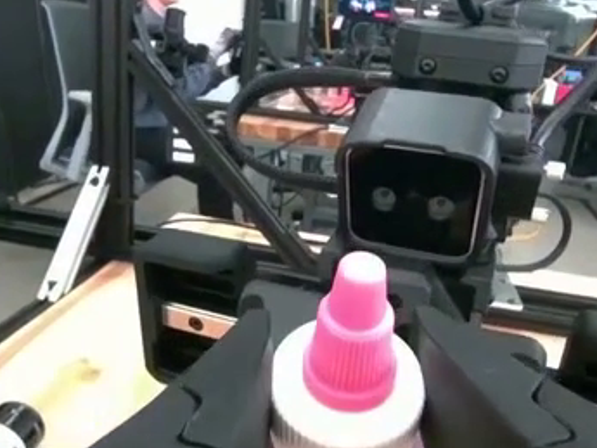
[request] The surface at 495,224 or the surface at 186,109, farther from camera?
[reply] The more distant is the surface at 186,109.
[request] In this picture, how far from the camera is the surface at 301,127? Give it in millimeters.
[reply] Roughly 1652 mm from the viewpoint.
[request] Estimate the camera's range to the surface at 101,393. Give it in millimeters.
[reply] I'd say 409 mm.
